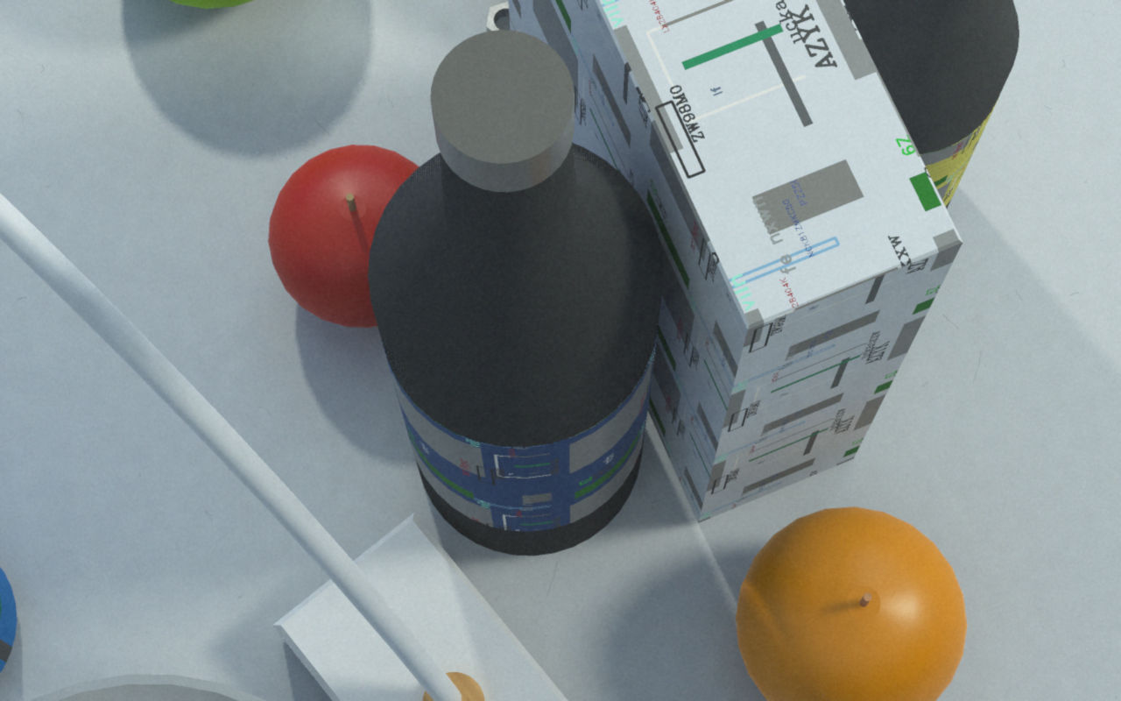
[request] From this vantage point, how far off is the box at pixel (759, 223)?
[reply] ~54.7 centimetres.
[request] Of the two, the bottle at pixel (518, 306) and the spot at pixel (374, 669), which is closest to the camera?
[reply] The bottle at pixel (518, 306).
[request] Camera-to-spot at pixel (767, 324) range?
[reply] ~54.3 centimetres.
